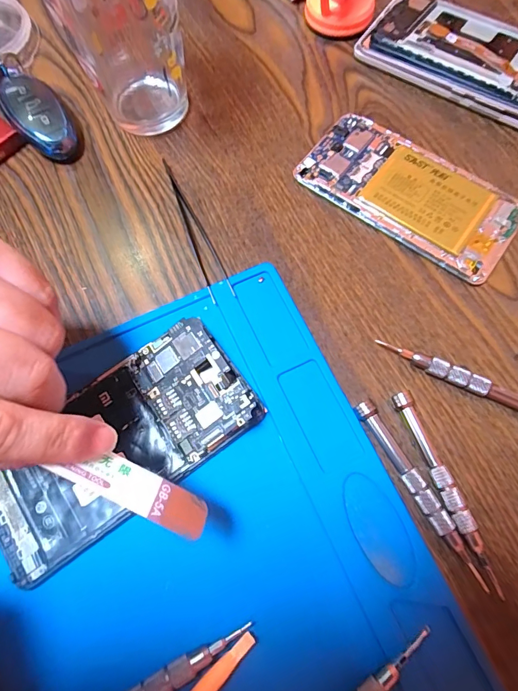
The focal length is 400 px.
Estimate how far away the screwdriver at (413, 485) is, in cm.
20.7
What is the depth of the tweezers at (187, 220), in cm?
26.8
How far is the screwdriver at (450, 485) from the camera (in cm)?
20.7
